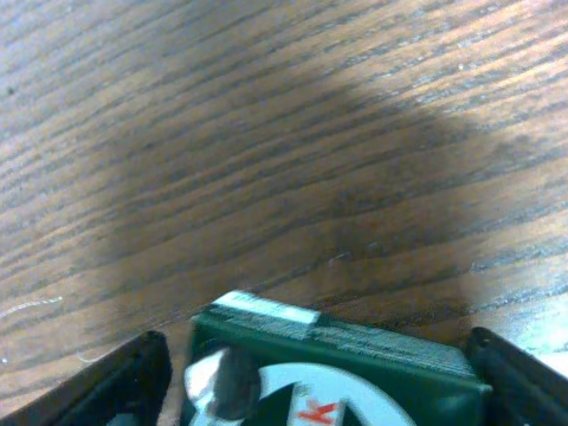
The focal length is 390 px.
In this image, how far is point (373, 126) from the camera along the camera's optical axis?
9.9 centimetres

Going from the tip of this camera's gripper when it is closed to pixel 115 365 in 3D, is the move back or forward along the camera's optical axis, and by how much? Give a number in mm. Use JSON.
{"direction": "back", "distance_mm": 19}

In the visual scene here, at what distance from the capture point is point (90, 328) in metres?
0.12

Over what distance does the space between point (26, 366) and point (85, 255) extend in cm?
4.1

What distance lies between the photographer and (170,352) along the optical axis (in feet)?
0.37

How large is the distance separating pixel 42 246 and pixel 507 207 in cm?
13.3

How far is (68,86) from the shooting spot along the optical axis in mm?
118

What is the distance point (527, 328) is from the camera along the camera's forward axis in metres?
0.09

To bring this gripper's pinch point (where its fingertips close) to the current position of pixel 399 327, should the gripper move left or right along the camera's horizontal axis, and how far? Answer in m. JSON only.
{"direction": "right", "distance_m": 0.025}

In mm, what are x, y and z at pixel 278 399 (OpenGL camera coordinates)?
(-1, -35, -71)

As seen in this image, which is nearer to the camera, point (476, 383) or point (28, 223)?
point (476, 383)

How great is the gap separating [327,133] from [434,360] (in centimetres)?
6.0

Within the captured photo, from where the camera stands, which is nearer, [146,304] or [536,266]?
[536,266]

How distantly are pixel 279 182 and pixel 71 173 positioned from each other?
0.06 metres

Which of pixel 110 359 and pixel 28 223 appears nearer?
pixel 110 359

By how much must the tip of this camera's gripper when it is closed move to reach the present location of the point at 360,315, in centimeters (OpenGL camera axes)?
(1.5, 0.7, -0.5)

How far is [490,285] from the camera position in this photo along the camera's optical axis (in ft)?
0.31

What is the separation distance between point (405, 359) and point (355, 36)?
0.08m

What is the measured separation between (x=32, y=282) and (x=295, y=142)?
0.09 meters

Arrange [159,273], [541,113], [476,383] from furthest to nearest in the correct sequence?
[159,273] → [541,113] → [476,383]

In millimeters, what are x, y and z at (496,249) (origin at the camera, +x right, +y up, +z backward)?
(53, -9, -93)

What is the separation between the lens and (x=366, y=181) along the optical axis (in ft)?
0.33

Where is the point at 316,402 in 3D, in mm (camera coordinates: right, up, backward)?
(6, -35, -70)

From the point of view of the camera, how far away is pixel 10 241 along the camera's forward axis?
12.4cm

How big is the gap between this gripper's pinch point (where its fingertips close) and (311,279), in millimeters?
18

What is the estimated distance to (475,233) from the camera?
94 millimetres

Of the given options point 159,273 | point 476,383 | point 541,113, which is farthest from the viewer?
point 159,273
